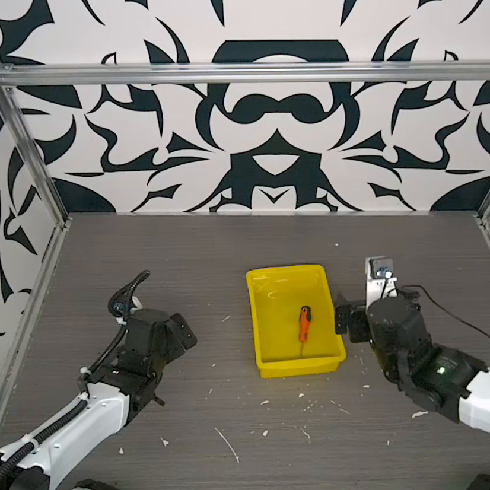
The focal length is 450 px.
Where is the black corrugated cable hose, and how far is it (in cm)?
(80, 396), 57.9 cm
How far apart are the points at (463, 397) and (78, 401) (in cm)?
47.1
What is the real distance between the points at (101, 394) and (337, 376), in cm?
51.0
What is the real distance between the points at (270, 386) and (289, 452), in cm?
13.4
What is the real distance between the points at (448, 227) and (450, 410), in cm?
77.9
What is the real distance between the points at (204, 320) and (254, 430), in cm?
27.5
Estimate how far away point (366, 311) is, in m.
0.604
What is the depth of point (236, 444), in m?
0.850
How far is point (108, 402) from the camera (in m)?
0.577
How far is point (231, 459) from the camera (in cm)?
83.5
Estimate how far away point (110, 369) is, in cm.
65.6
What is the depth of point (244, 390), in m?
0.924
